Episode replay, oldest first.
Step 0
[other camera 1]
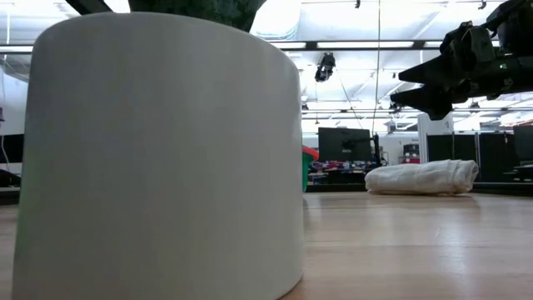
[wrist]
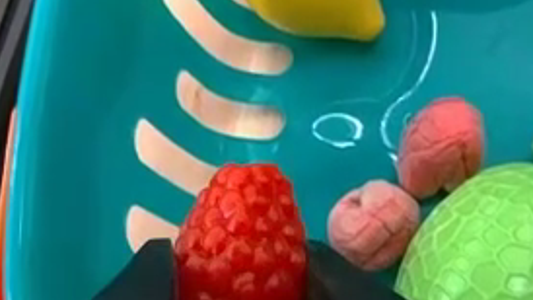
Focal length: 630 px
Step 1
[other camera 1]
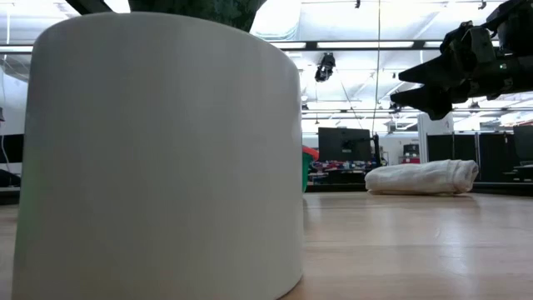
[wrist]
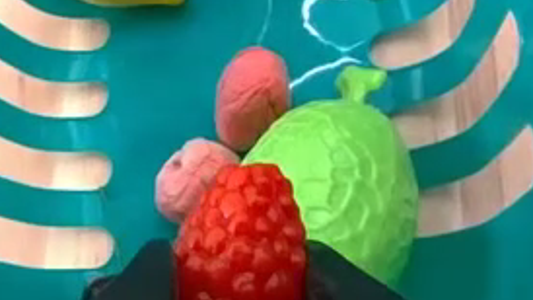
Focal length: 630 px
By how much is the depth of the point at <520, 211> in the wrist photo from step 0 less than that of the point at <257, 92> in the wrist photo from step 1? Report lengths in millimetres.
26 mm

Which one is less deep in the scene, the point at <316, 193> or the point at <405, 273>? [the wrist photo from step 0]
the point at <405, 273>

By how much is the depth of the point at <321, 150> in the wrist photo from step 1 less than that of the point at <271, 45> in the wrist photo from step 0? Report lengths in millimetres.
87 mm

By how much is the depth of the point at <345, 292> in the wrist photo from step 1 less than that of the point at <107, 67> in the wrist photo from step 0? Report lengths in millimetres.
75 mm

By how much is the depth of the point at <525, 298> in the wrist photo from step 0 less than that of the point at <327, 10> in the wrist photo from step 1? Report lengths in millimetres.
68 mm

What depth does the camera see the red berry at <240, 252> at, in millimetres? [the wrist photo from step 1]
approximately 93 mm

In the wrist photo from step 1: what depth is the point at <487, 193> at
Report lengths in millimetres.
approximately 166 mm

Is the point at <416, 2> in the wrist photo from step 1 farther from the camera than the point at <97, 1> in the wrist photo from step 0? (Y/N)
Y

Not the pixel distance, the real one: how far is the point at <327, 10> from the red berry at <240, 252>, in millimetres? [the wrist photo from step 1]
approximately 139 mm

